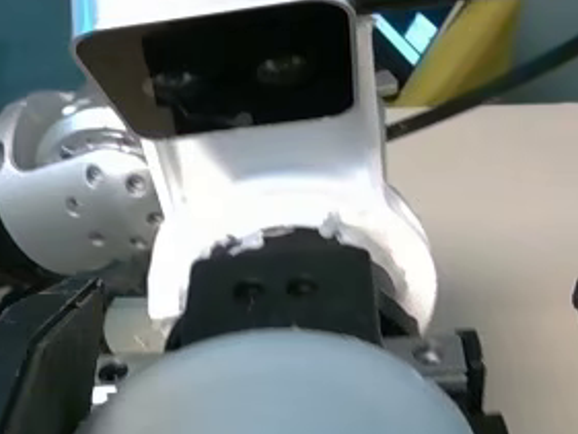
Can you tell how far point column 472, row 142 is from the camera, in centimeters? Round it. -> Estimated at 62 cm.
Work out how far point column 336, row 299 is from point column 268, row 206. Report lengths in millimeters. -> Approximately 39 mm.
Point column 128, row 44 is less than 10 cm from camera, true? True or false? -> false
